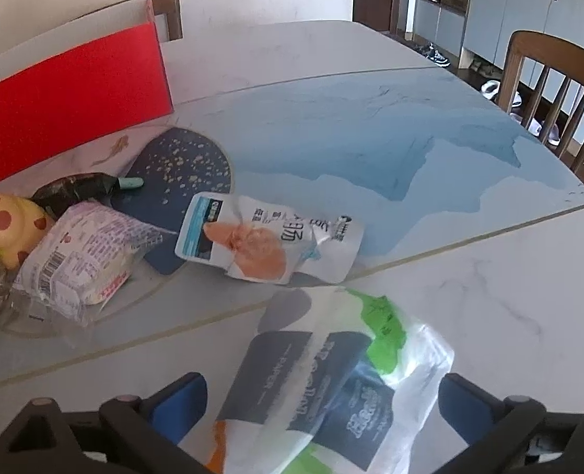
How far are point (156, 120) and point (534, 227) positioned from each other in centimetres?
36.6

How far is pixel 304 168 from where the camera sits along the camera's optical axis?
0.992 ft

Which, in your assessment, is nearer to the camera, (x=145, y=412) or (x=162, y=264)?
(x=145, y=412)

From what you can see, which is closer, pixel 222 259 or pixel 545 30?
pixel 222 259

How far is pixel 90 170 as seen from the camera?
0.33m

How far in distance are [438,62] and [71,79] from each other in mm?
2562

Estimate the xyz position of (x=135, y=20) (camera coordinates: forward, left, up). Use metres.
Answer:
(0.457, 0.224, 0.312)

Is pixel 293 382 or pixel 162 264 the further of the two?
pixel 162 264

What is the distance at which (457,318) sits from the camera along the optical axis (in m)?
0.20

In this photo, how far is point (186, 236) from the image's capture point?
221mm

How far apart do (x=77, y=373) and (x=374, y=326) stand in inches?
6.51

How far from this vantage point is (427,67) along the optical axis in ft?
1.53

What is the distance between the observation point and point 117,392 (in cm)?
17.9

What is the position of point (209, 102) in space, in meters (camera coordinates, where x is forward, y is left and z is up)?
(0.400, 0.091, 0.148)

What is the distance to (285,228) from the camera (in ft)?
0.75

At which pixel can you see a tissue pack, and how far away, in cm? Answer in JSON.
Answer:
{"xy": [328, 389], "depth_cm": 12.6}

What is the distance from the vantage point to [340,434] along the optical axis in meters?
0.12

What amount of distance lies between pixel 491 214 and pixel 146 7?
1.649ft
